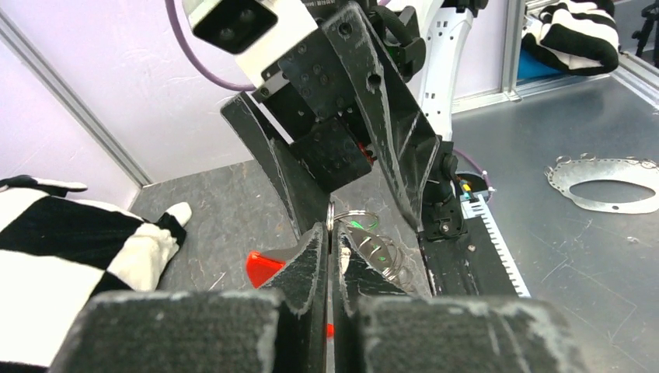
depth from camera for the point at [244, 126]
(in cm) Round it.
I'd estimate 22 cm.
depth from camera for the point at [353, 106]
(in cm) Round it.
I'd estimate 23 cm.
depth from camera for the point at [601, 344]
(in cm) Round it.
I'd estimate 41 cm.
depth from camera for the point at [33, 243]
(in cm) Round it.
I'd estimate 50 cm.
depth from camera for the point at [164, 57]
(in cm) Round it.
I'd estimate 75 cm.
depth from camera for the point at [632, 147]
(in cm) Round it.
I'd estimate 60 cm.
